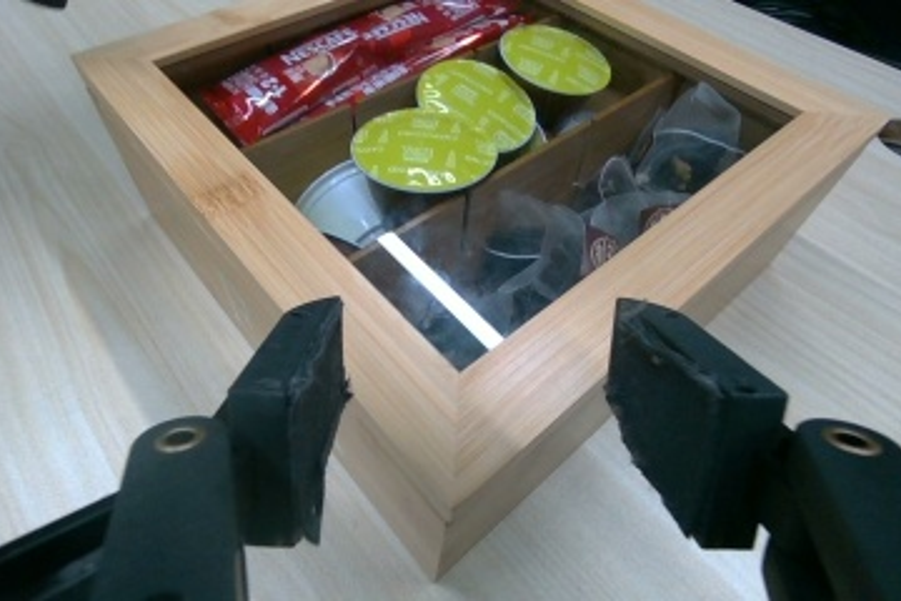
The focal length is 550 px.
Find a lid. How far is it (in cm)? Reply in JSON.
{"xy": [549, 56], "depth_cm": 24.9}
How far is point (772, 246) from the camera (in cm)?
22.9
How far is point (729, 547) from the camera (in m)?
0.07
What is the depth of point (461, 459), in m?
0.12
